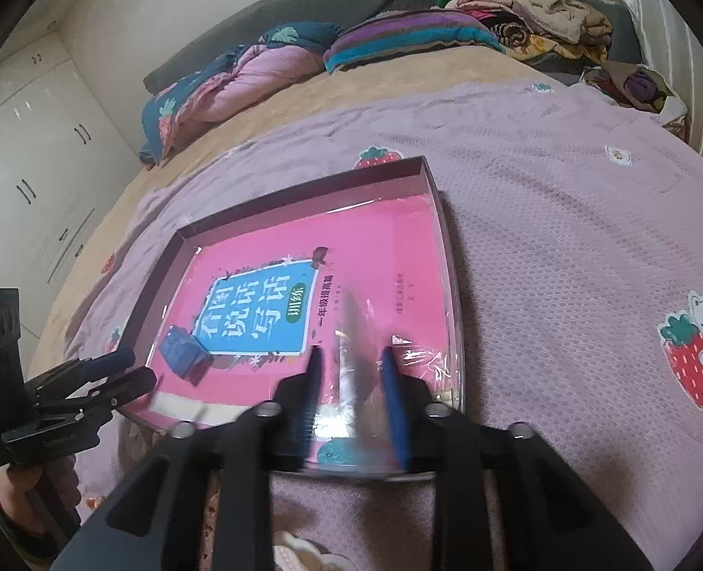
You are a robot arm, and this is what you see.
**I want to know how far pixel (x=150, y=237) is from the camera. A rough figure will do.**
42 centimetres

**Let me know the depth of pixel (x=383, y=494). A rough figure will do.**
12 centimetres

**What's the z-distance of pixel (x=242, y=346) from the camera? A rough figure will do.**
21 centimetres

